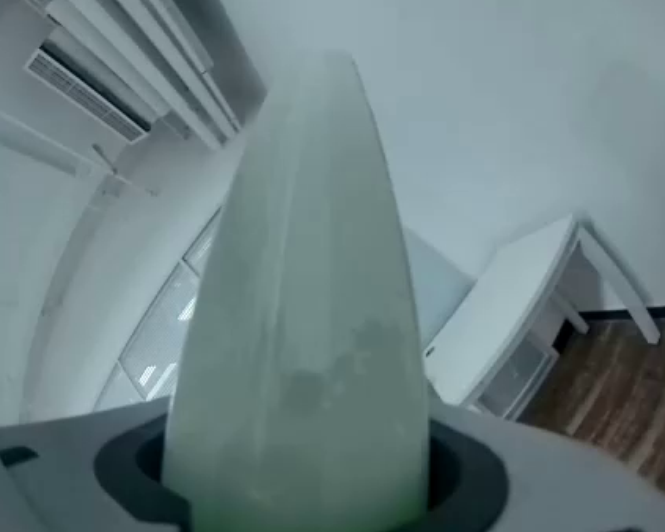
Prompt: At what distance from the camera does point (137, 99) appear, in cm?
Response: 99.1 centimeters.

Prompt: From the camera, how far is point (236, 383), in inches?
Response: 2.4 inches.

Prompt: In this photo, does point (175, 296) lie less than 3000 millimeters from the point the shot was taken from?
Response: Yes.

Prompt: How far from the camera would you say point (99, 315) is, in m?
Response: 1.556 meters.

